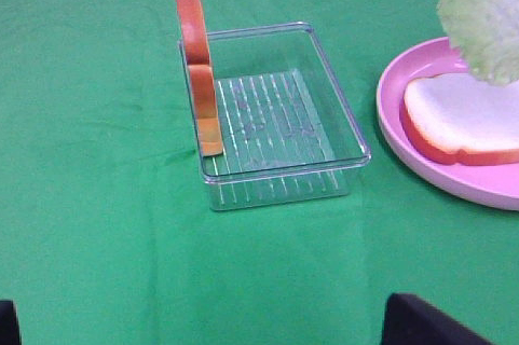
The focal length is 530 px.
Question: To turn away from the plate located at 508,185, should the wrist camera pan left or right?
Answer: left

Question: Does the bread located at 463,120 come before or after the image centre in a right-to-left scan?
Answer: before

